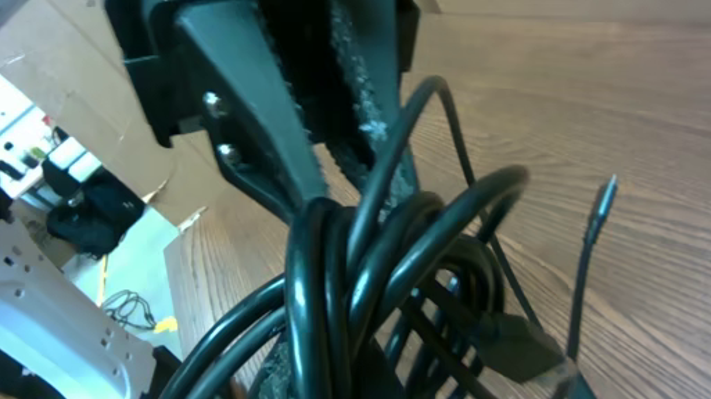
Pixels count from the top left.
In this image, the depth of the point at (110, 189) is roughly 126.2 in.
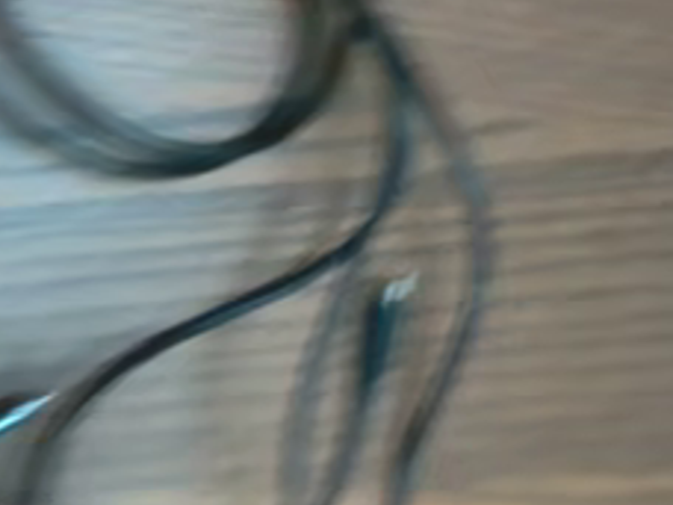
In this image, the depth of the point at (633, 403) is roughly 13.8 in.
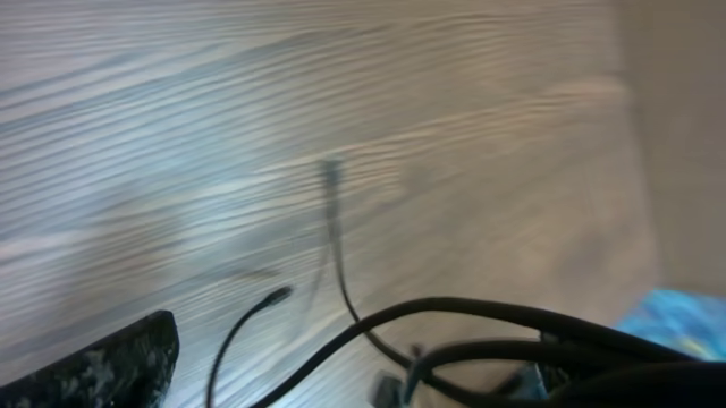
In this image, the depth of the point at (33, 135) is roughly 10.6 in.
